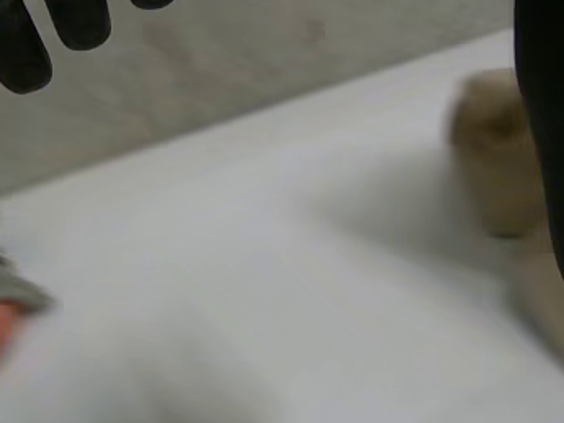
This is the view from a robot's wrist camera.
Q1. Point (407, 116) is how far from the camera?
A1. 0.586 metres

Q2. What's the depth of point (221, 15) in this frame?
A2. 0.717 metres

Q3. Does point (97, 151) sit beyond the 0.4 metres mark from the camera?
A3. yes

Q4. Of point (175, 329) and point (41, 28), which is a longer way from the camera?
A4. point (41, 28)

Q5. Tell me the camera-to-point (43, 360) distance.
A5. 0.319 metres

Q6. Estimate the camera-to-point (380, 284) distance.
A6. 0.322 metres

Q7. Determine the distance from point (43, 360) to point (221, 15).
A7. 0.497 metres

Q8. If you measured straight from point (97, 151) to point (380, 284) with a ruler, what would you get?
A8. 0.457 metres

